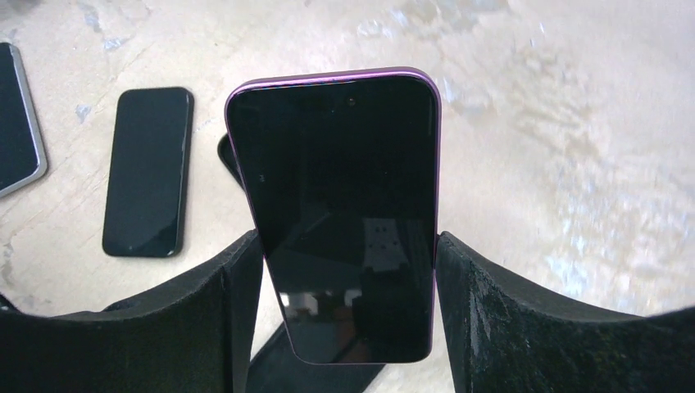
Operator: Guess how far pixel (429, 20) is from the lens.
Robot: 27.8 centimeters
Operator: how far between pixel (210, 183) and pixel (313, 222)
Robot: 19.4 centimeters
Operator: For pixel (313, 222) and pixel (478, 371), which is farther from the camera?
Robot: pixel (313, 222)
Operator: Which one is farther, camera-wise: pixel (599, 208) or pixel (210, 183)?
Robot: pixel (210, 183)
